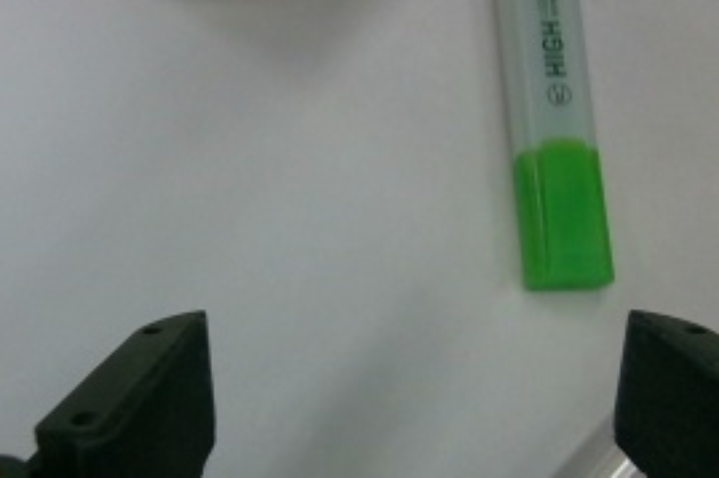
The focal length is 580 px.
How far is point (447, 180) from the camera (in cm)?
17.8
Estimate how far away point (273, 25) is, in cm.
19.1
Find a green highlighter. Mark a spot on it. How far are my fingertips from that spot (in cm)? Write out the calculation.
Where the fingertips would meet: pixel (418, 343), depth: about 11.4 cm
Green highlighter: pixel (559, 196), depth: about 16.3 cm
Forward = object depth - fingertip depth = 16.3 - 11.4 = 4.9 cm
Right of the fingertips: about 4.4 cm
Down from the fingertips: about -3.8 cm
Straight-line distance = sqrt(forward^2 + right^2 + down^2) = sqrt(4.9^2 + 4.4^2 + (-3.8)^2) = 7.6 cm
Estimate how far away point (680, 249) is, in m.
0.174
